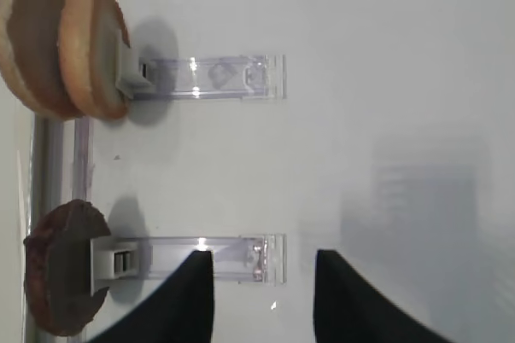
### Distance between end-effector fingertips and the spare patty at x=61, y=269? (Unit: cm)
19.6 centimetres

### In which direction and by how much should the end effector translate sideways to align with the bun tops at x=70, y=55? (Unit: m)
0.119 metres left

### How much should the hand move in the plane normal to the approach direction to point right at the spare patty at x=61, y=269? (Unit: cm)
12.8 centimetres left / 7.7 centimetres down

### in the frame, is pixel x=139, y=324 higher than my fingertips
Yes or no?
no

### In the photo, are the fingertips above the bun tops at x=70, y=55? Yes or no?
no

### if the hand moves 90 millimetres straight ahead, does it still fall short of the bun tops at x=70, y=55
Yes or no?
yes

